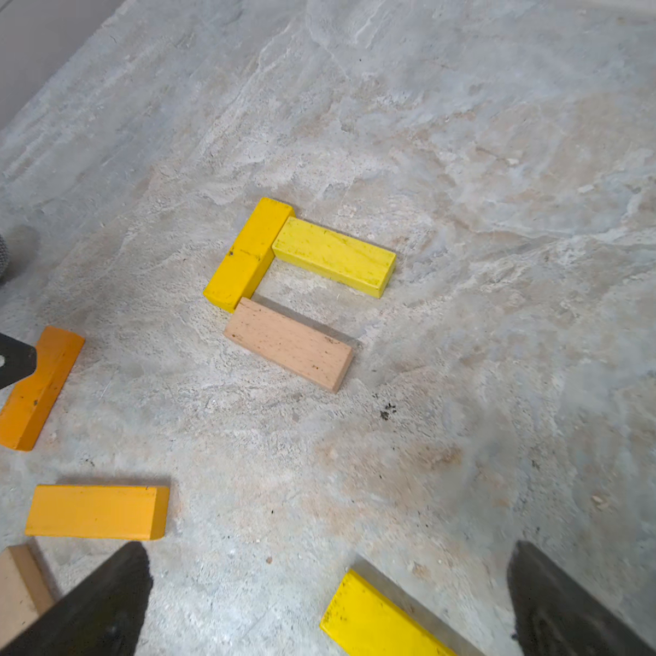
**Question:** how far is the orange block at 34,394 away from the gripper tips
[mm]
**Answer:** Approximately 287 millimetres.

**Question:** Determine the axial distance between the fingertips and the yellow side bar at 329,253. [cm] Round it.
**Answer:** 21 centimetres in the pointing direction.

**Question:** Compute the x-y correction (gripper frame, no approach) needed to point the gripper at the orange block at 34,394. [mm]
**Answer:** It's 221 millimetres to the left and 67 millimetres down.

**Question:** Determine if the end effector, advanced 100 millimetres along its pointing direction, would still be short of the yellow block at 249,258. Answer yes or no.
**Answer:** Yes.

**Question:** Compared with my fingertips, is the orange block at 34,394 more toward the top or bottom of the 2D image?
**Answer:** The orange block at 34,394 is nearer the top of the 2D image than the fingertips.

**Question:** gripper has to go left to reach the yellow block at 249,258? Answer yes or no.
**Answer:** Yes.

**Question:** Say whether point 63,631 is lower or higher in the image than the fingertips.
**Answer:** Point 63,631 is lower in the image.

